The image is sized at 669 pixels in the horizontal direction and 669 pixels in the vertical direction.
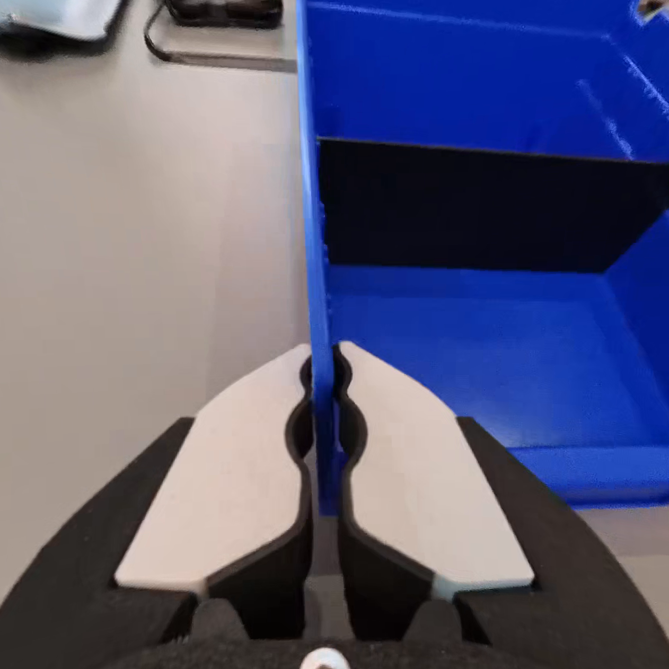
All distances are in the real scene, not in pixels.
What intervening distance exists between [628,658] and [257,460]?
6.3cm

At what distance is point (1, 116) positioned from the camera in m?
0.32

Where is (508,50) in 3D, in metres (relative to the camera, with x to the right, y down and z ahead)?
(0.110, -0.176, 0.295)

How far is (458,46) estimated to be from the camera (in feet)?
0.96

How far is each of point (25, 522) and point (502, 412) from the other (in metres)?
0.22

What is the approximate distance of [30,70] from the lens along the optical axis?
358mm

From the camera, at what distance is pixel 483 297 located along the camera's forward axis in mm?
254

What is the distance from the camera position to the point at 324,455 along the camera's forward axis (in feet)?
0.41

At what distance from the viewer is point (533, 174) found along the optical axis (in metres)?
0.21

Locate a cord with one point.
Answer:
[222, 8]

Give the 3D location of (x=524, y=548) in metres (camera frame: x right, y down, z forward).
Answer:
(0.030, 0.034, 0.064)

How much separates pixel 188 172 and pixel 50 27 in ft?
0.59

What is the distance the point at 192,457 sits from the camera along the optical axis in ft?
0.27

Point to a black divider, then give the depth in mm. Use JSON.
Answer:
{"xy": [484, 208], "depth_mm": 230}

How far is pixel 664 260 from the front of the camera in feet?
0.77

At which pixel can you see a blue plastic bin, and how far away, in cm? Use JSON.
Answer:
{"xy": [594, 367], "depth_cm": 23.3}
